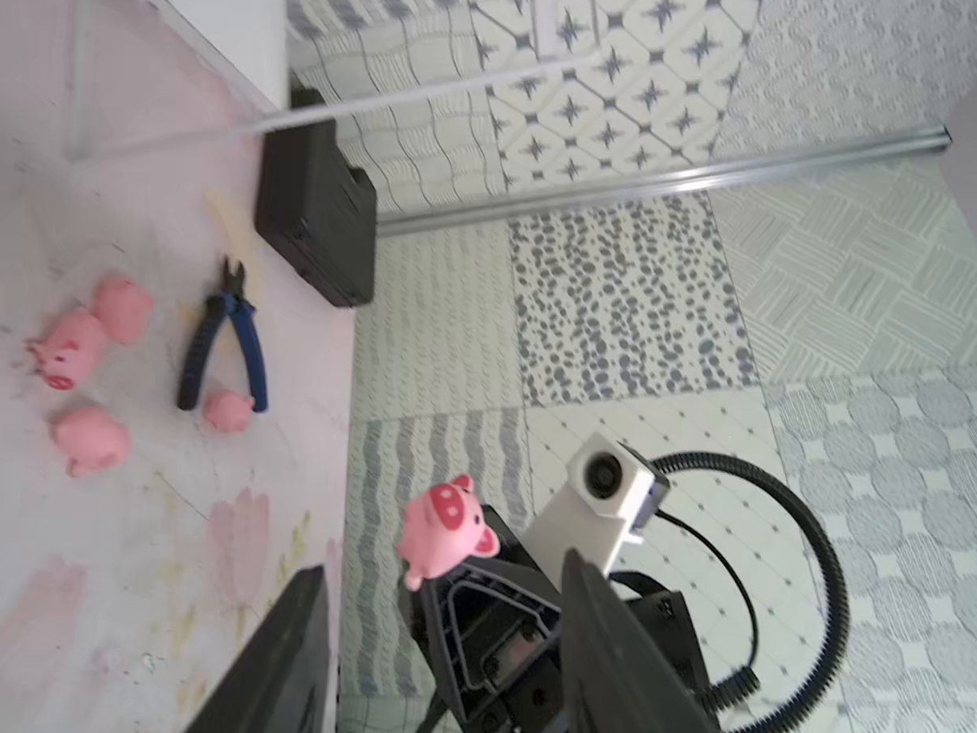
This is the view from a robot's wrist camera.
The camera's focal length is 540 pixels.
The pink pig located at (450, 534) — how far ahead of the fingertips along the approach axis? 7.0 cm.
My fingers vs the pink pig located at (450, 534): how far apart, left to right? Right 0.1 cm.
